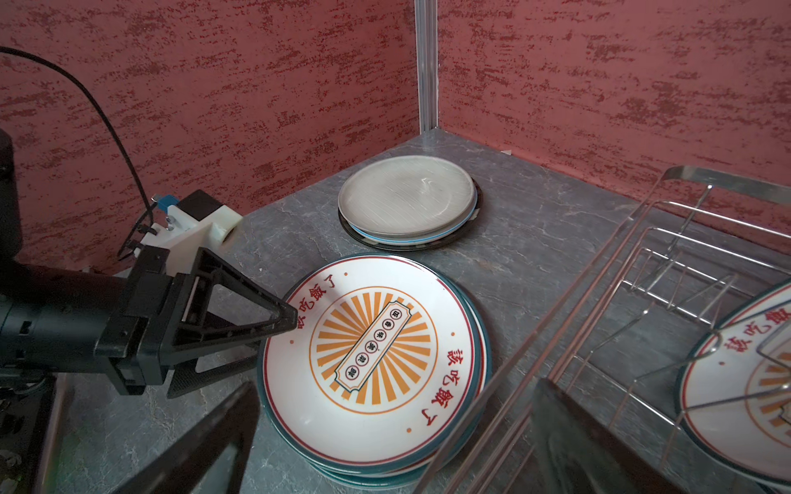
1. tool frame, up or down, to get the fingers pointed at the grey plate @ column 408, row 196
Down.
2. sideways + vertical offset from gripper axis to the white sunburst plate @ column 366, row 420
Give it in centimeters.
Left by 2 centimeters, down by 14 centimeters.
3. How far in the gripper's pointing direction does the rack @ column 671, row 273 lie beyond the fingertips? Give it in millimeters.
200 millimeters.
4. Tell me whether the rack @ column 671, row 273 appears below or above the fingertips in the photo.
Above.
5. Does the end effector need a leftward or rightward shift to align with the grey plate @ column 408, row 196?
Right.
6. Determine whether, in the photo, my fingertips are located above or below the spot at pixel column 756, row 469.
Above.
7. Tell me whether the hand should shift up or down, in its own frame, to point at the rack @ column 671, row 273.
Down.
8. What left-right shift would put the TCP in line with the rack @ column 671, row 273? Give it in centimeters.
Right by 32 centimeters.
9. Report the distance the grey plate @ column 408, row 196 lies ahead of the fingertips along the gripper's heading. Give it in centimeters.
36 centimeters.
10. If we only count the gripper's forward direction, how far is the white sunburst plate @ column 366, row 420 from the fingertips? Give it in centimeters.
8 centimeters.
